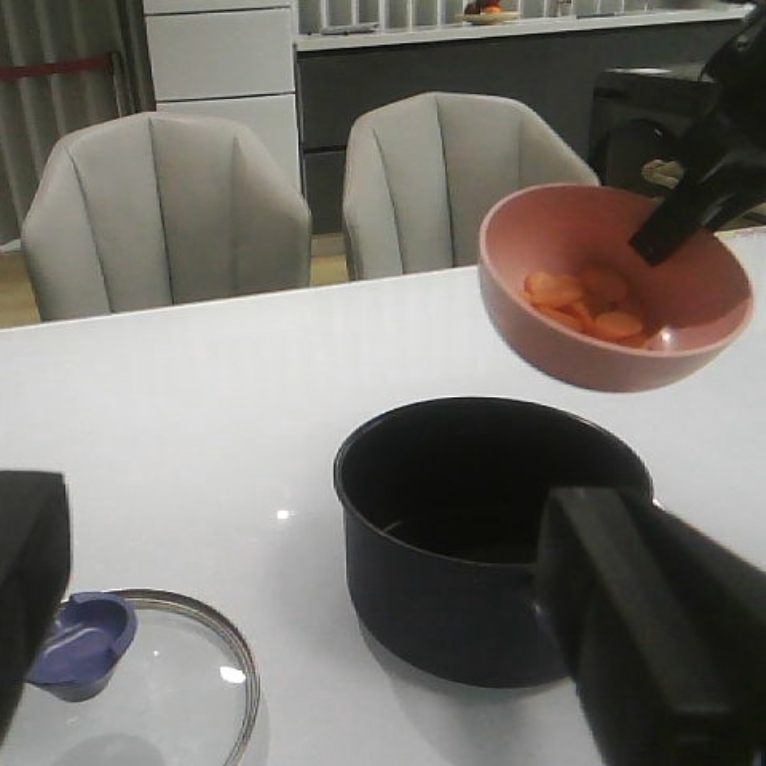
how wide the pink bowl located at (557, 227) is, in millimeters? 126
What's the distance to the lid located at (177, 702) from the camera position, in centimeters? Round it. 41
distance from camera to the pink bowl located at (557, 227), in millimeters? 443
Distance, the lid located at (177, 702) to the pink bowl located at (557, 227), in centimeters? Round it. 33
